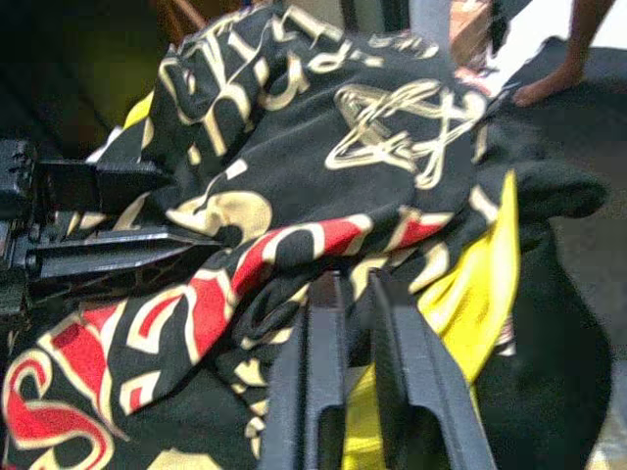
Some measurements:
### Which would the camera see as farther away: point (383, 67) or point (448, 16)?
point (448, 16)

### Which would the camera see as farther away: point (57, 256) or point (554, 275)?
point (554, 275)

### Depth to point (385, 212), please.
131 millimeters

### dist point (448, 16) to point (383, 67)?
1057 millimeters

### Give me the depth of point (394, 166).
145 millimeters

